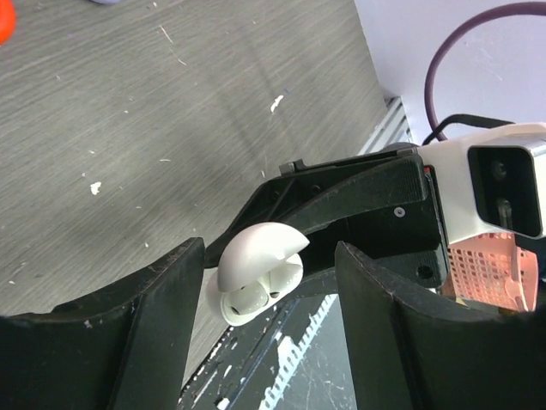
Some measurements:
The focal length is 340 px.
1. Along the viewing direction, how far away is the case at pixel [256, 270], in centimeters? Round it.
13 centimeters, roughly.
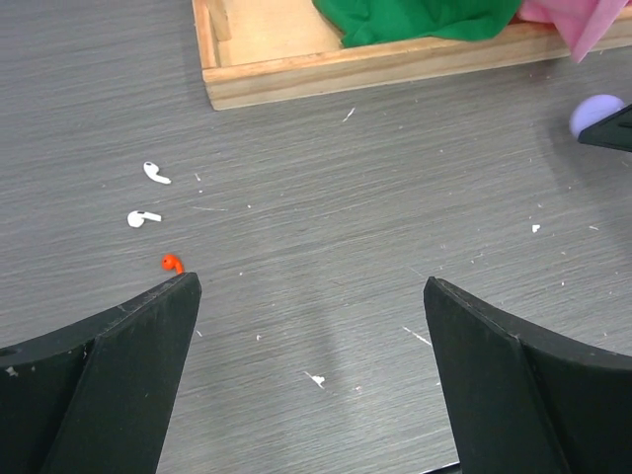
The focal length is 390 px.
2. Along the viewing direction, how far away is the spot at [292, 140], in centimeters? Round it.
44 centimeters, roughly.
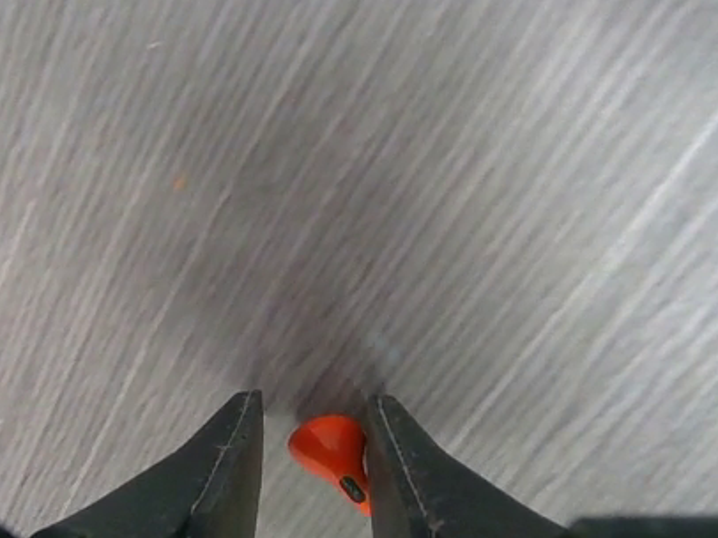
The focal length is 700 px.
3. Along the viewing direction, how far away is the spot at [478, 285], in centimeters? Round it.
14 centimeters, roughly.
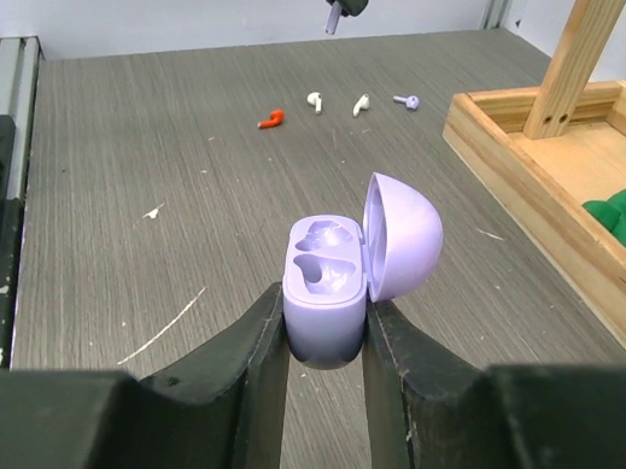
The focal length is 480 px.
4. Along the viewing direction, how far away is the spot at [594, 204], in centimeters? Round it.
38 centimeters, roughly.
